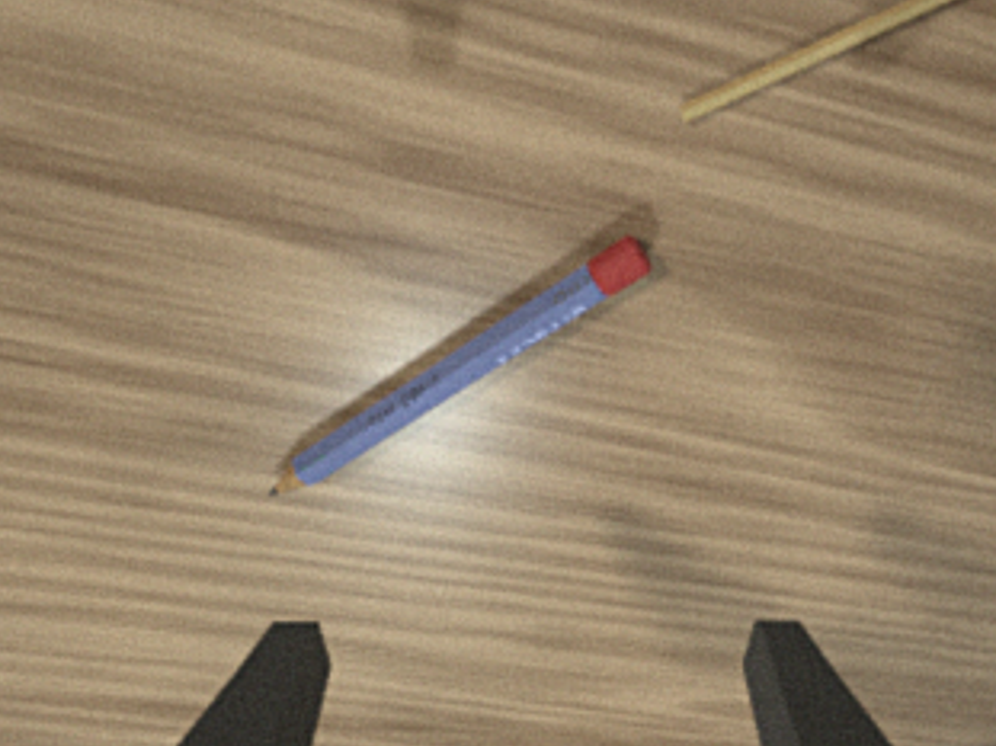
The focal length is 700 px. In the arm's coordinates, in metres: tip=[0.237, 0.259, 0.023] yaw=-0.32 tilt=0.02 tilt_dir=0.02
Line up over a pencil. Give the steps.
Pencil: pixel (472, 360)
Spot straight below the gripper: (535, 357)
Gap right in the picture ≈ -0.017 m
Gap up in the picture ≈ 0.006 m
Picture right, in the arm's axes = (cos(yaw), sin(yaw)) = (cos(-0.32), sin(-0.32)) = (0.949, -0.315)
Picture up, in the arm's axes = (-sin(yaw), cos(yaw)) = (0.315, 0.949)
Move = gap right × picture right + gap up × picture up = -0.017 × (0.949, -0.315) + 0.006 × (0.315, 0.949) = (-0.014, 0.011) m
New position = tip + move = (0.237, 0.259) + (-0.014, 0.011) = (0.223, 0.270) m
Length of the move = √((-0.014)² + 0.011²) = 0.018 m
Already lined up (within 0.02 m)? 0.018 < 0.02, so yes
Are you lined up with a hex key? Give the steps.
Hex key: pixel (907, 8)
Spot straight below the gripper: (535, 357)
Gap right in the picture ≈ 0.077 m
Gap up in the picture ≈ 0.089 m
Picture right, in the arm's axes = (cos(yaw), sin(yaw)) = (cos(-0.32), sin(-0.32)) = (0.949, -0.315)
Picture up, in the arm's axes = (-sin(yaw), cos(yaw)) = (0.315, 0.949)
Move = gap right × picture right + gap up × picture up = 0.077 × (0.949, -0.315) + 0.089 × (0.315, 0.949) = (0.101, 0.060) m
New position = tip + move = (0.237, 0.259) + (0.101, 0.060) = (0.338, 0.319) m
Length of the move = √(0.101² + 0.060²) = 0.117 m
Lined up (within 0.02 m)? 0.117 ≥ 0.02, so no
